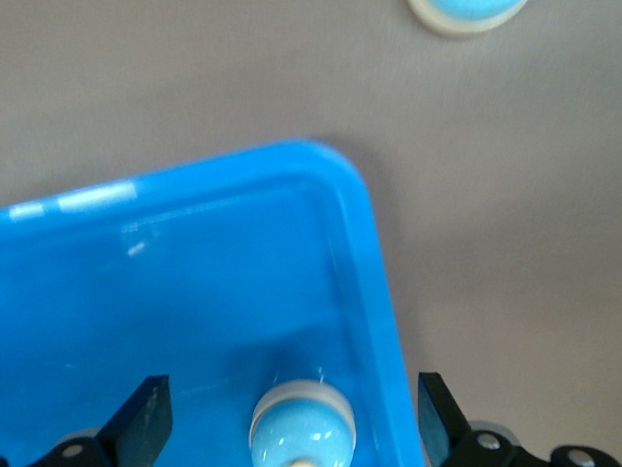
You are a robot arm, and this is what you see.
1. What's the range from the camera to the surface at column 424, row 270?
(A) 24.0 cm
(B) 6.8 cm
(C) 12.8 cm
(A)
2. How much distance separates the camera from the surface at column 359, row 21?
(A) 90.4 cm
(B) 43.6 cm
(C) 21.0 cm
(D) 187.4 cm
(C)
3. Estimate the real-world distance between the surface at column 112, row 65 and the surface at column 359, row 21.
(A) 13.0 cm
(B) 52.8 cm
(C) 26.2 cm
(A)
4. Estimate the distance that separates the surface at column 140, row 17 and the surface at column 227, row 405.
(A) 22.3 cm
(B) 35.0 cm
(A)
5. what depth is the surface at column 550, row 405 at
(A) 5.9 cm
(B) 12.4 cm
(C) 25.9 cm
(C)
6. How far from the camera would you say the surface at column 112, row 65 is?
(A) 8.0 cm
(B) 36.0 cm
(C) 13.2 cm
(D) 21.8 cm
(D)
